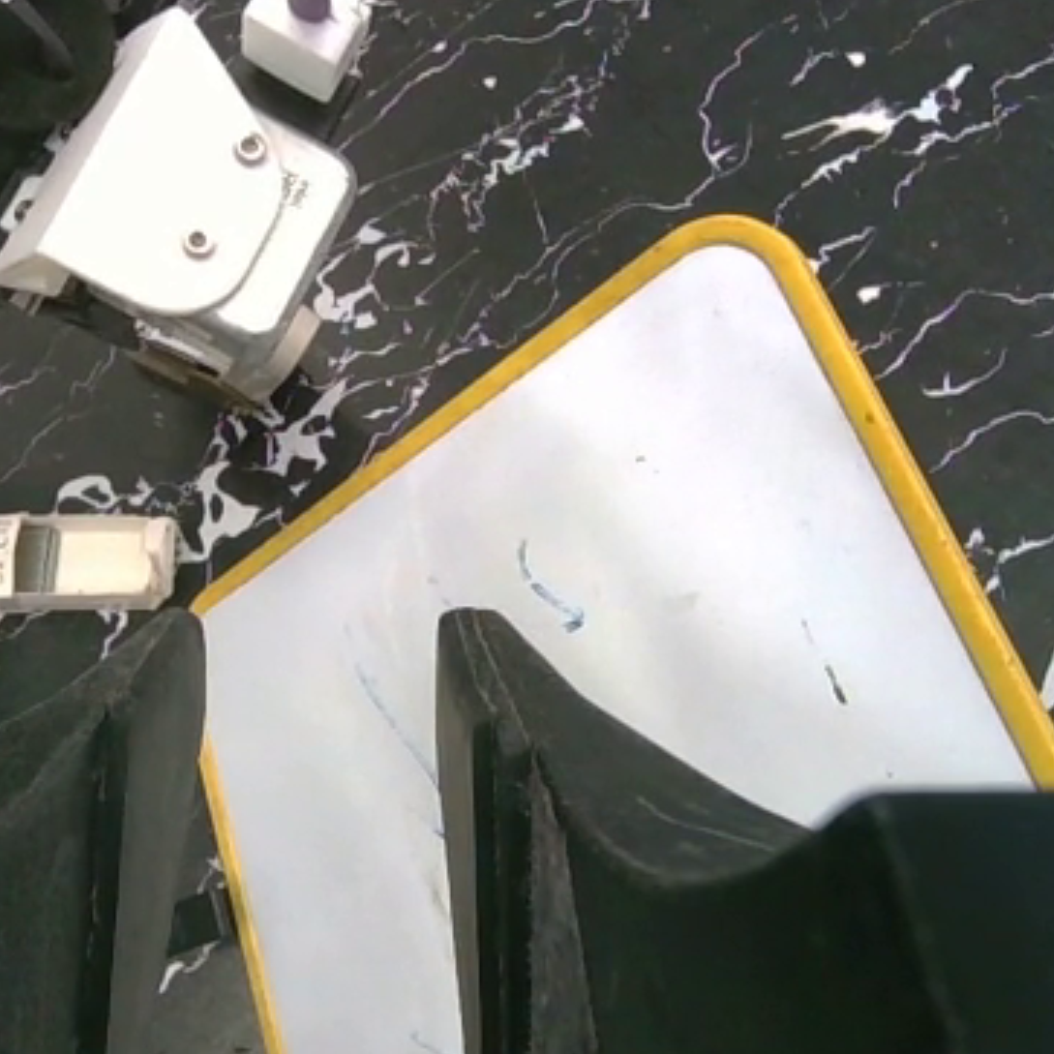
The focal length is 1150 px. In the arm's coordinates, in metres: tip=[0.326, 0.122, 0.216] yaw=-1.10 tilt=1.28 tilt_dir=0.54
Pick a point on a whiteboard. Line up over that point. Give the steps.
Whiteboard: at (660, 492)
Spot straight below the gripper: (500, 815)
Offset right in the picture ≈ 0.049 m
Offset up in the picture ≈ 0.047 m
Picture right, in the arm's axes = (cos(yaw), sin(yaw)) = (cos(-1.10), sin(-1.10)) = (0.454, -0.891)
Picture up, in the arm's axes = (-sin(yaw), cos(yaw)) = (0.891, 0.454)
Move = offset right * picture right + offset up * picture up = 0.049 * (0.454, -0.891) + 0.047 * (0.891, 0.454) = (0.064, -0.022) m
Target = tip + move = (0.326, 0.122) + (0.064, -0.022) = (0.390, 0.100) m
Distance to move = sqrt(0.064^2 + (-0.022)^2) = 0.068 m
Already lined up (within 0.02 m)? 0.068 >= 0.02, so no
